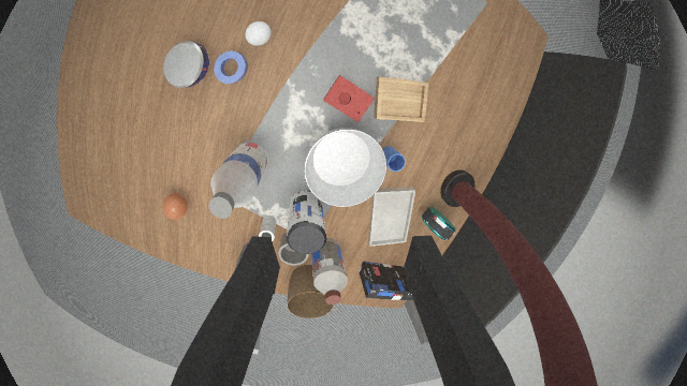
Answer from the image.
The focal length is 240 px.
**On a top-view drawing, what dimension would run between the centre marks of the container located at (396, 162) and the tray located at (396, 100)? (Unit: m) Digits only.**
0.112

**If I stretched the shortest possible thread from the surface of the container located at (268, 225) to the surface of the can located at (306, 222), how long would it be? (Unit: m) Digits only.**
0.042

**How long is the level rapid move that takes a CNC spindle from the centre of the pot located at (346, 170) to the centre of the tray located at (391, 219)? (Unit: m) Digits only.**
0.179

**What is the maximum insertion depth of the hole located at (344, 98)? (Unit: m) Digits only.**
0.008

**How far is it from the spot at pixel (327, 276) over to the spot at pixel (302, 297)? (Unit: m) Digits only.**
0.196

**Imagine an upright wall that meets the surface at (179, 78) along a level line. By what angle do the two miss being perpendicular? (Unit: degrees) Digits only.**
0

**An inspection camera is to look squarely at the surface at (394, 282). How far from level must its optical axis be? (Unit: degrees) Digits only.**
0

